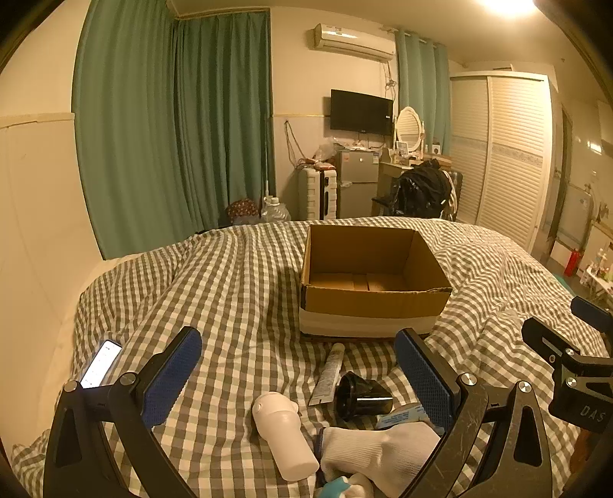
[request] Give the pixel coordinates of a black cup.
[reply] (362, 396)
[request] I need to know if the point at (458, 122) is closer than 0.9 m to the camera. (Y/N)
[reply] N
